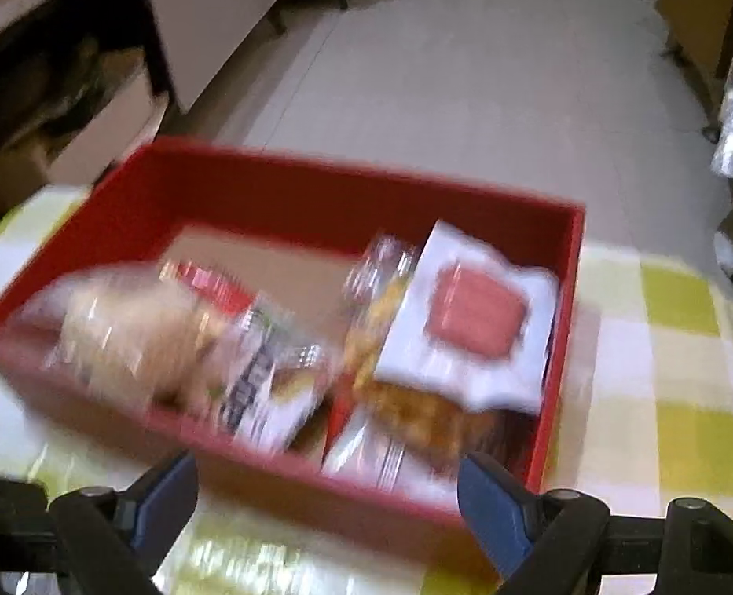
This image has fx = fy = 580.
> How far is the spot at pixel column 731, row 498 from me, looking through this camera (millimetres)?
251mm
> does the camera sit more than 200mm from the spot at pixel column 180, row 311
yes
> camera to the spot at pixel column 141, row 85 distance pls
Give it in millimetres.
764mm
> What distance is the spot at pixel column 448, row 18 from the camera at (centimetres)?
136.5cm
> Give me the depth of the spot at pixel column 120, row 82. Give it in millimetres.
722mm
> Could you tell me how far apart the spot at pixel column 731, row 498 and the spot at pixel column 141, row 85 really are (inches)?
32.8in
